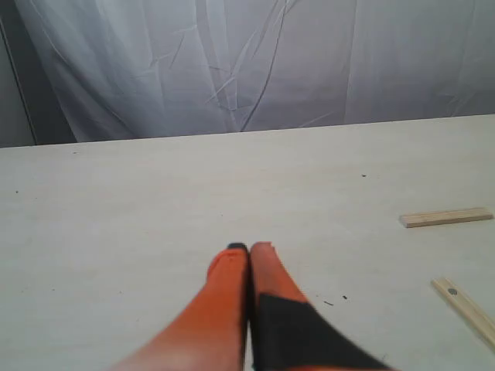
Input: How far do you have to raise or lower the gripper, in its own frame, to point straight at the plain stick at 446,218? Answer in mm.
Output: Move 143 millimeters down.
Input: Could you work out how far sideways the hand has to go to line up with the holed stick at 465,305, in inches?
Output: Best guess: 7.7 inches right.
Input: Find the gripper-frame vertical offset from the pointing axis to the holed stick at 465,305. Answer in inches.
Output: You'd move 6.4 inches down.
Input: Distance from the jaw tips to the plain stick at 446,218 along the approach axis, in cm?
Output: 30.4 centimeters more.
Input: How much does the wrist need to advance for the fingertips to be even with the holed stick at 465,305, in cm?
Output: 17.8 centimeters or so.
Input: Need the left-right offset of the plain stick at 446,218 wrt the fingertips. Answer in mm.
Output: About 235 millimeters right.
